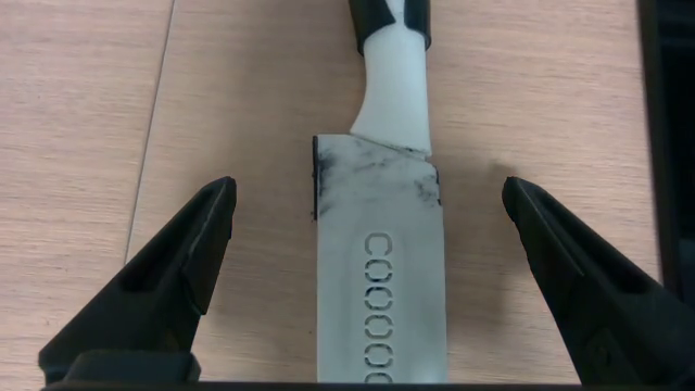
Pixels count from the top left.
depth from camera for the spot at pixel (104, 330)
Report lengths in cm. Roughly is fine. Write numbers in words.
Seven centimetres.
